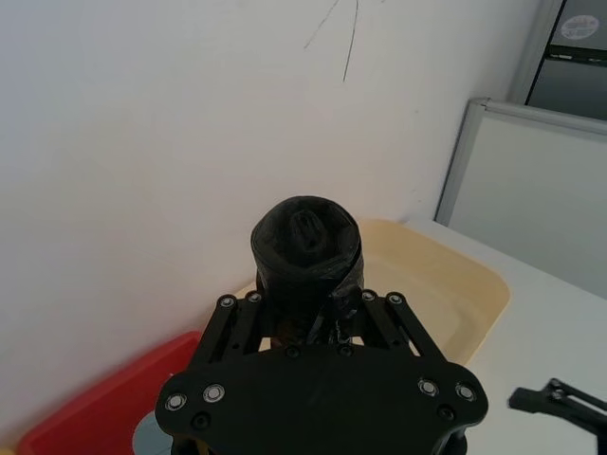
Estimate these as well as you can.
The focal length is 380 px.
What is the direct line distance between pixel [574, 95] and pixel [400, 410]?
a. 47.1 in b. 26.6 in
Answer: a
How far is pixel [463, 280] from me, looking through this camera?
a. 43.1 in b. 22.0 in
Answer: b
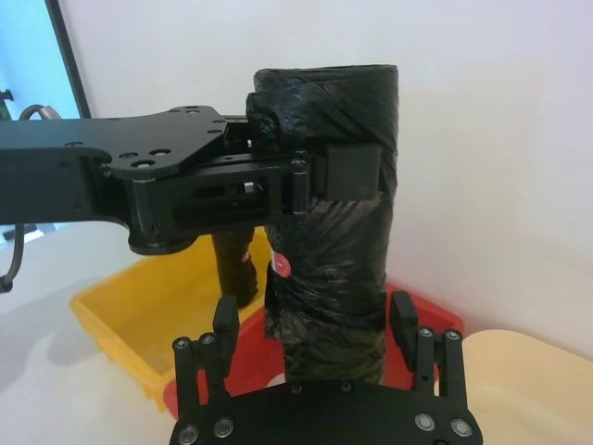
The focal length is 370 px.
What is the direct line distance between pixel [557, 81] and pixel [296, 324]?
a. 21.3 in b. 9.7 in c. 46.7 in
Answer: b
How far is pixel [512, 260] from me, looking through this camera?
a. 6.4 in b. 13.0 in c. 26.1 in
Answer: b
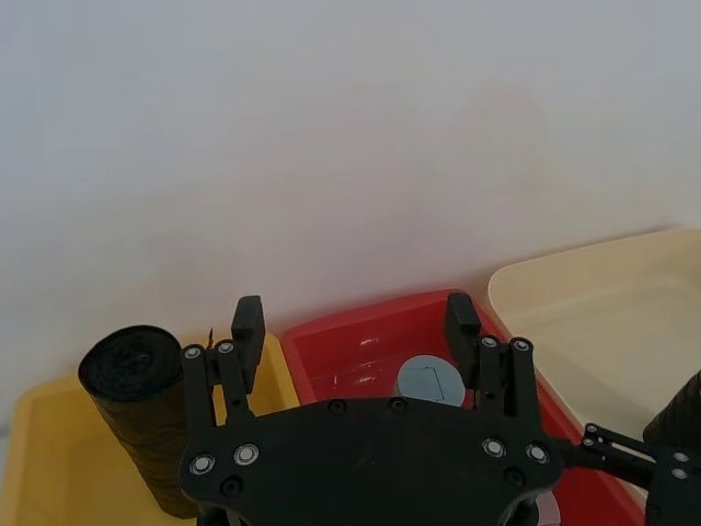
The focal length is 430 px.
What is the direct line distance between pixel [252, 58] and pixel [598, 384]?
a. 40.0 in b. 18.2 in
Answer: b
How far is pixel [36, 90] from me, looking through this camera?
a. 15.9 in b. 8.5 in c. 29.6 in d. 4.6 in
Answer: b
